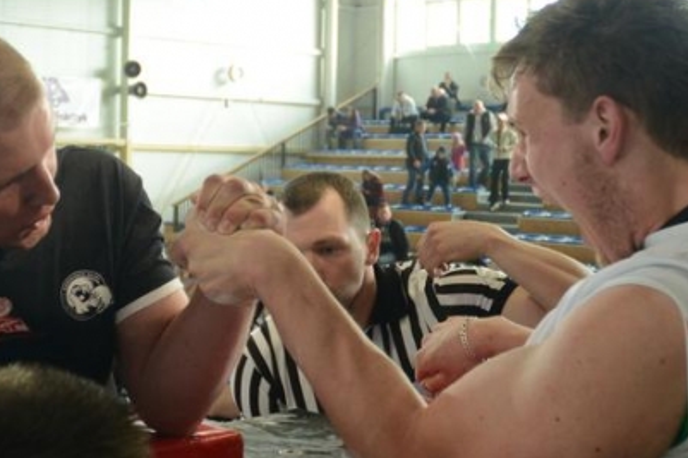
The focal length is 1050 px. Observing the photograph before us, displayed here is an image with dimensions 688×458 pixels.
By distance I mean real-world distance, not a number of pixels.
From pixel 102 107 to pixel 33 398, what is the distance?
1953 cm

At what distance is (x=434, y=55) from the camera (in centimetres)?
2369

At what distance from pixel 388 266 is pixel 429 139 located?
58.0ft

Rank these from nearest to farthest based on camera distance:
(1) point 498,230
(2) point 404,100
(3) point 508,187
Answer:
(1) point 498,230, (3) point 508,187, (2) point 404,100

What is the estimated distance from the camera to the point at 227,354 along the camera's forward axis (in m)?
1.87

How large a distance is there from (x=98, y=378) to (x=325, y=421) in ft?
1.47

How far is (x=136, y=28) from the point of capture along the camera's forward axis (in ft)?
66.7

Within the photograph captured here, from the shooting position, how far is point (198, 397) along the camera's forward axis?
1830mm

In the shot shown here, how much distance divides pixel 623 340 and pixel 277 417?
1056 millimetres

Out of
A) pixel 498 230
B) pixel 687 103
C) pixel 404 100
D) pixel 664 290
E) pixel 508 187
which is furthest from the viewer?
pixel 404 100

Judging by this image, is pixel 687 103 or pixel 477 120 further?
pixel 477 120

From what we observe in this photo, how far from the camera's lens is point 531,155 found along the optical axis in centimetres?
158

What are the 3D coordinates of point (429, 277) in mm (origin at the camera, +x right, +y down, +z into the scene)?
(273, 152, 3393)

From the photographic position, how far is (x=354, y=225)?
10.8 ft

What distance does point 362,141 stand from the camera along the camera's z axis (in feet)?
74.0

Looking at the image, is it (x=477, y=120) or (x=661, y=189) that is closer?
(x=661, y=189)

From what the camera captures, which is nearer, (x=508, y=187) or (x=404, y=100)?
(x=508, y=187)

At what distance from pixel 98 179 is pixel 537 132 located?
3.02 ft

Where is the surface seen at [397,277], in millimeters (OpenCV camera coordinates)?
(173, 156, 3476)

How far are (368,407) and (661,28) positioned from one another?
0.67 m

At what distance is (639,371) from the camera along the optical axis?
1180 mm

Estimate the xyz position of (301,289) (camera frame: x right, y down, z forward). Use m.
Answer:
(-0.06, 0.08, 1.45)

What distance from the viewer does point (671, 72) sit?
1.45 m
